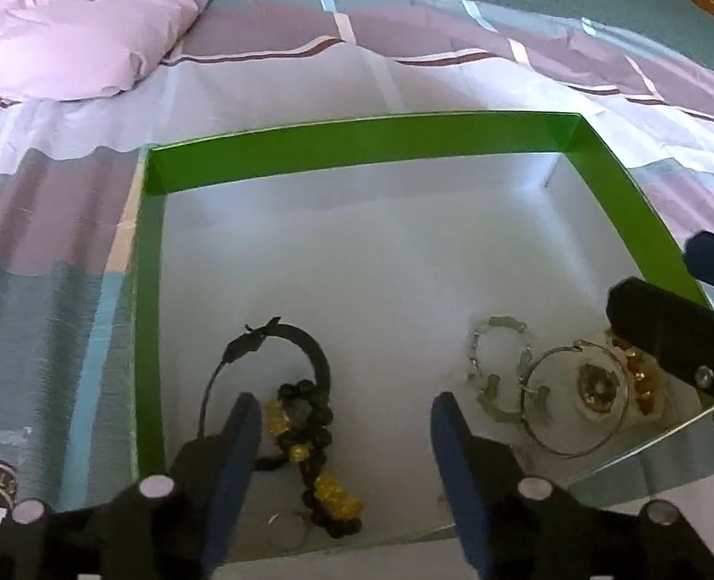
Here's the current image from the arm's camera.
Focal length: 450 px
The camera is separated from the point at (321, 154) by 24.4 cm.
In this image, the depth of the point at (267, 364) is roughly 22.6 cm.
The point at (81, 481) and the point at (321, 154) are 22.1 cm apart.
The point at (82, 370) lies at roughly 21.5 cm from the camera.
